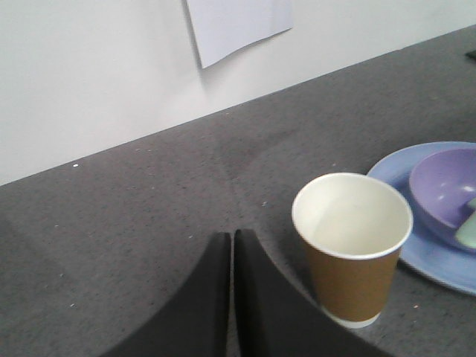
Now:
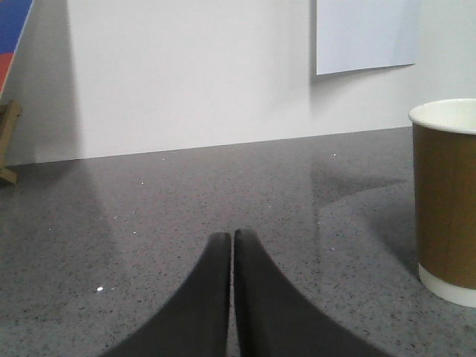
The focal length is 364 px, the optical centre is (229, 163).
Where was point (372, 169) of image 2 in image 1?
[270, 162]
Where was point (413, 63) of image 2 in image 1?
[292, 27]
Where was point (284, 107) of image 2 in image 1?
[178, 94]
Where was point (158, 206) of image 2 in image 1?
[81, 261]
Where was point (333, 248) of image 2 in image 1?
hidden
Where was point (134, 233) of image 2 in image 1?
[69, 308]
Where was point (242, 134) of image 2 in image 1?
[142, 129]
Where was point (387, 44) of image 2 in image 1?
[266, 15]
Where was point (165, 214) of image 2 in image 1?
[92, 273]
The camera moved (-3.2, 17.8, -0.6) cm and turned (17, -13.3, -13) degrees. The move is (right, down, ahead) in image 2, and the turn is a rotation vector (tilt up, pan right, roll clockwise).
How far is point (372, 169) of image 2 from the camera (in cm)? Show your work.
In image 1: (270, 162)
Lens distortion: small
Corrected for the turn = (270, 162) rotated by (-17, 13.3, 13) degrees = (350, 297)
Disparity in y = 297 - 169 = 128 px
Pixels from centre = 297 - 163 = 134 px
Depth = (focal length × move down - pixels from centre × move ahead) / disparity = (364 × 17.8 - 134 × (-0.6)) / 128 = (6479.2 - (-80.4)) / 128 = 6559.6 / 128 = 51.2 cm
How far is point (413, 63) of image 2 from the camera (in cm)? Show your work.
In image 1: (292, 27)
Lens distortion: small
Corrected for the turn = (292, 27) rotated by (-17, 13.3, 13) degrees = (396, 162)
Disparity in y = 162 - 63 = 99 px
Pixels from centre = 162 - 163 = -1 px
Depth = (focal length × move down - pixels from centre × move ahead) / disparity = (364 × 17.8 - (-1) × (-0.6)) / 99 = (6479.2 - 0.6) / 99 = 6478.6 / 99 = 65.4 cm
